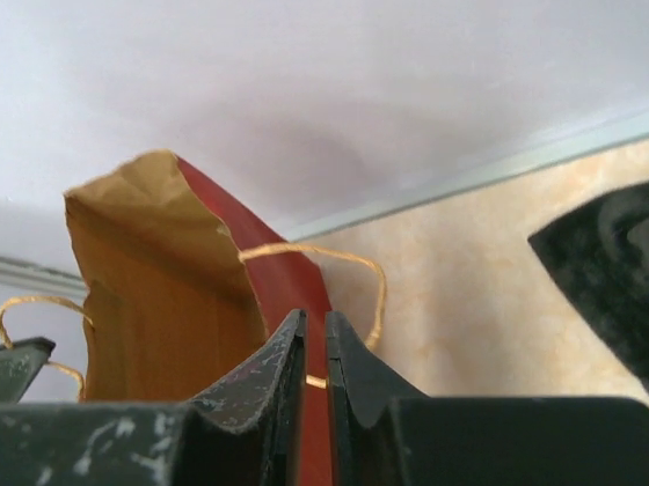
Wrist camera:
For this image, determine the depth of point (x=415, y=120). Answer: 426 mm
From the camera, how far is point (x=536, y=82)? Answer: 372 mm
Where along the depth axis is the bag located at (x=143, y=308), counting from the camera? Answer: 391 mm
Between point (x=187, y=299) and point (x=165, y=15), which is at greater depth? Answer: Point (x=187, y=299)
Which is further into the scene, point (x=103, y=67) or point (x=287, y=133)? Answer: Point (x=287, y=133)
